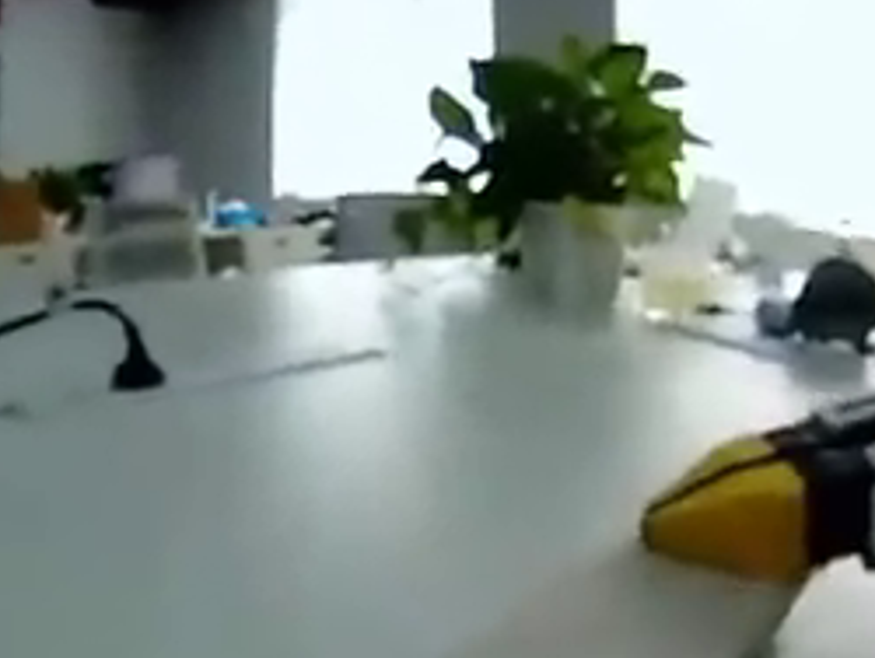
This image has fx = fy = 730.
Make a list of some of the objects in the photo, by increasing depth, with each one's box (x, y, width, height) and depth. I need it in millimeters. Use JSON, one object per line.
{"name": "green potted plant", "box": [420, 38, 280, 274], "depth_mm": 877}
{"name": "green potted plant", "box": [32, 164, 84, 67], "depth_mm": 2898}
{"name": "white cabinet", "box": [245, 224, 84, 49], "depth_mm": 3281}

